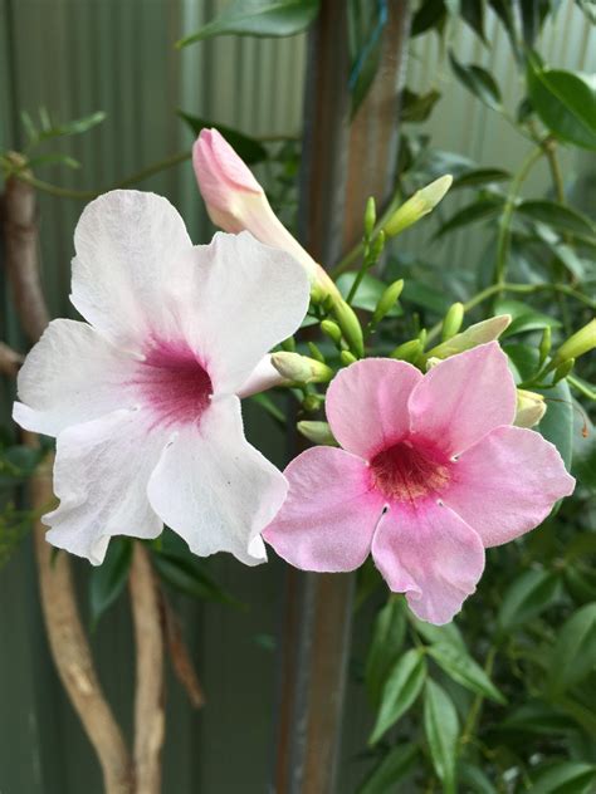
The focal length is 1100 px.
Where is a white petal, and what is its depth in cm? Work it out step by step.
Location: (218, 486)
Opposite edges: (206, 410), (243, 562)
Span in the image = sqrt((243 - 206)^2 + (562 - 410)^2) = 156 px
True span ≈ 2.6 cm
Distance = focal length * true span / span in the image = 1100 * 2.6 / 156 = 18.3 cm
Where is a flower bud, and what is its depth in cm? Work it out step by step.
Location: (245, 202)
Opposite edges: (194, 145), (335, 297)
Span in the image = sqrt((335 - 194)^2 + (297 - 145)^2) = 207 px
True span ≈ 4.0 cm
Distance = focal length * true span / span in the image = 1100 * 4.0 / 207 = 21.3 cm
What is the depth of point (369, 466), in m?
0.192
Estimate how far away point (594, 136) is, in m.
0.261
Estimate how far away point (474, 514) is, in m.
0.187
